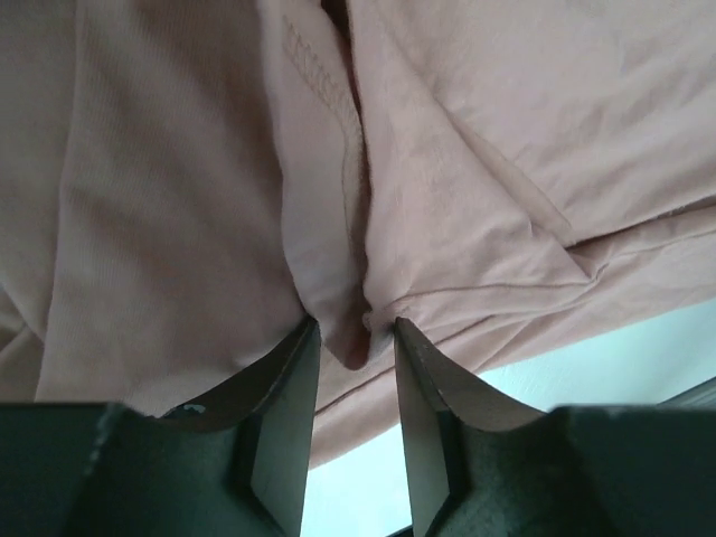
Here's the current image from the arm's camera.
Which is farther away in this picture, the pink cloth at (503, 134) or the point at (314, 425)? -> point at (314, 425)
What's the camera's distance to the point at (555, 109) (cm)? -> 14.0
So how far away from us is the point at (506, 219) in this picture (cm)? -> 15.2
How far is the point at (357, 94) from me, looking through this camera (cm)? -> 10.5
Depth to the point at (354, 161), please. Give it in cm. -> 11.6
